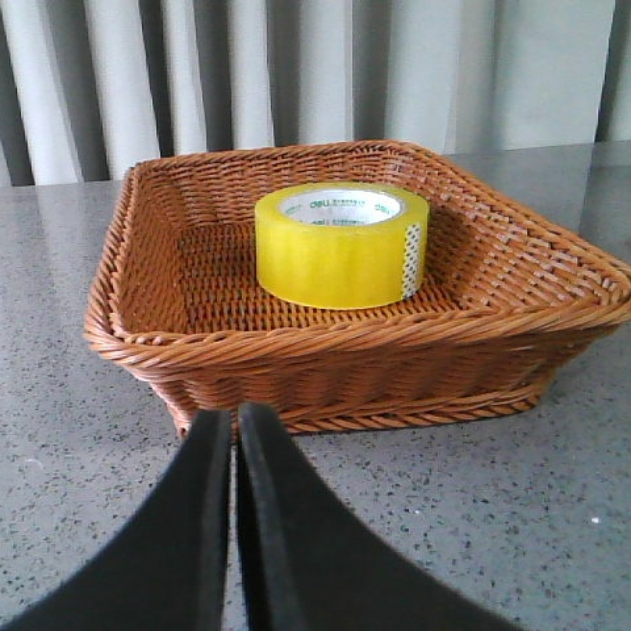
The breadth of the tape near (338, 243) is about 10.7 cm.
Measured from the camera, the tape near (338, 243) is 37.8 cm away.
